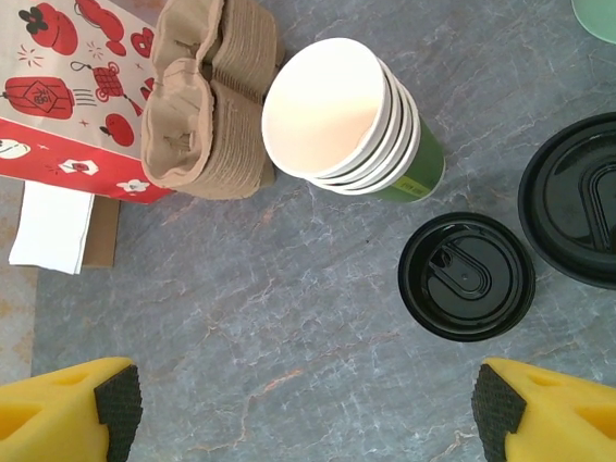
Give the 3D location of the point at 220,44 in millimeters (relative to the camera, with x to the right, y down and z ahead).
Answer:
(-82, -176, 392)

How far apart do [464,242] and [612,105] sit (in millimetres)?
147

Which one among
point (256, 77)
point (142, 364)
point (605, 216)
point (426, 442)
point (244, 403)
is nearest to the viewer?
point (605, 216)

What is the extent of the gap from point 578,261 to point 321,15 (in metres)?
0.387

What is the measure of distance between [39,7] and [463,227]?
0.469m

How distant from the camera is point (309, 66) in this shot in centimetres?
26.9

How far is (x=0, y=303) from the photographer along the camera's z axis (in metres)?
0.779

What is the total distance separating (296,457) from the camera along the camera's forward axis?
1.365 ft

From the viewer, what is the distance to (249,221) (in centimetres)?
49.1

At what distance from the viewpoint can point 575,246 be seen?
0.663 feet

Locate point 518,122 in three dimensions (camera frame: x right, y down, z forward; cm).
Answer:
(17.1, -8.8, 34.1)

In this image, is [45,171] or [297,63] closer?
[297,63]

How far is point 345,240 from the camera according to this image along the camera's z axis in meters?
0.417

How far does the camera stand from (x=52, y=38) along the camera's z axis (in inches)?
16.95

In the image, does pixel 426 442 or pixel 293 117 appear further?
pixel 426 442

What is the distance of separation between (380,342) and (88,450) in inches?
13.04

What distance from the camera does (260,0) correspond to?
532mm
